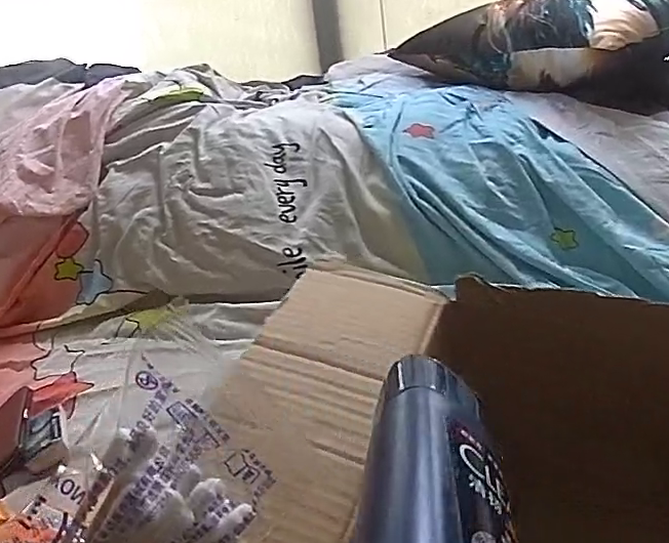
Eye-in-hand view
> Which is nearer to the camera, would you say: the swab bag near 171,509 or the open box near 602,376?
the swab bag
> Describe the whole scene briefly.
The view looks across a bed with rumpled, colourful bedding decorated with stars and lettering. In the foreground there is some packaging and a dark cylinder, and a cushion with a dark print lies at the back. The background is a pale wall with a dark vertical strip.
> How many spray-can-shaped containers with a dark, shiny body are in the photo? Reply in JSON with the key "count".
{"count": 1}
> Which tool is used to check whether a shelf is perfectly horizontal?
A spirit level
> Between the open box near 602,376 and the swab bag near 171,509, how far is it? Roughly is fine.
0.29 meters
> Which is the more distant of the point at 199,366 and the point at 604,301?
the point at 199,366
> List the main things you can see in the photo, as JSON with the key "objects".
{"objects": ["cardboard box", "dark blue cylindrical container", "clear plastic bag with purple printing", "patterned bedding", "dark printed pillow"]}
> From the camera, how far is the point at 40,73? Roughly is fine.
0.86 meters
